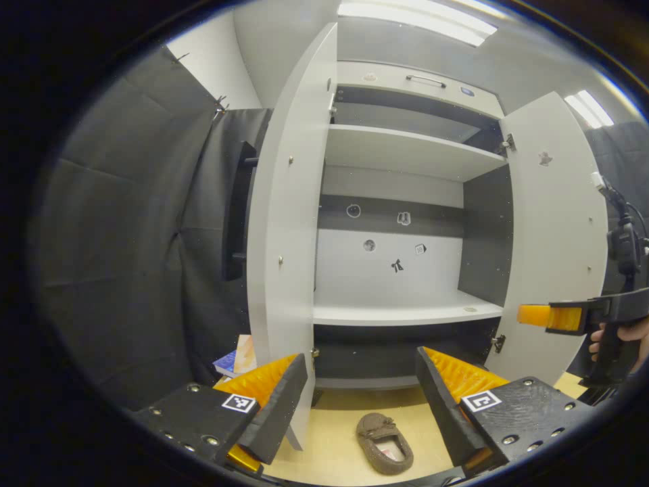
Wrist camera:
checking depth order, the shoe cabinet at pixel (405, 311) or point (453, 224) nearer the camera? The shoe cabinet at pixel (405, 311)
